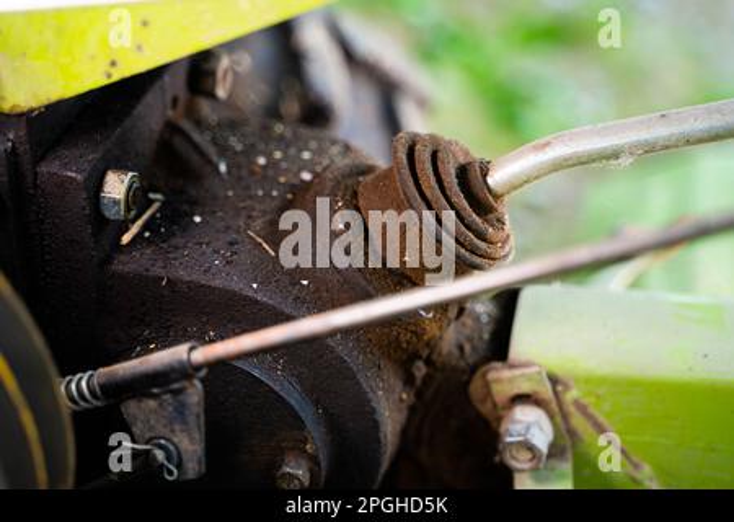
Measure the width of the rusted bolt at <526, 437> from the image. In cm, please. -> 1.7cm
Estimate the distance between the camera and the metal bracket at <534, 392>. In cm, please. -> 48.7cm
